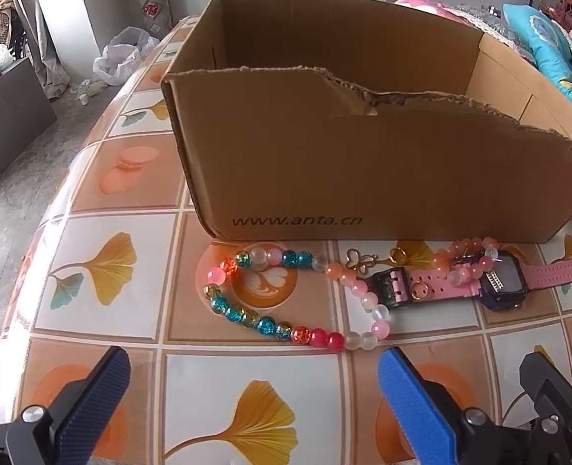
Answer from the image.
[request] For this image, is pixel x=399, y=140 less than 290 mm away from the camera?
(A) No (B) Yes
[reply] B
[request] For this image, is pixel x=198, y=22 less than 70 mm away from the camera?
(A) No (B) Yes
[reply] A
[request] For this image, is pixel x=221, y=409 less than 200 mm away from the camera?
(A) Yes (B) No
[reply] A
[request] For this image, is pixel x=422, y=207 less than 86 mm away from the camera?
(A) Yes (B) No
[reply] B
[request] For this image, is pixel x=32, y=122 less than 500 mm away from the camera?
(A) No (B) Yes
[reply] A
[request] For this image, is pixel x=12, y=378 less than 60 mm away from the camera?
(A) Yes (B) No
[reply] B
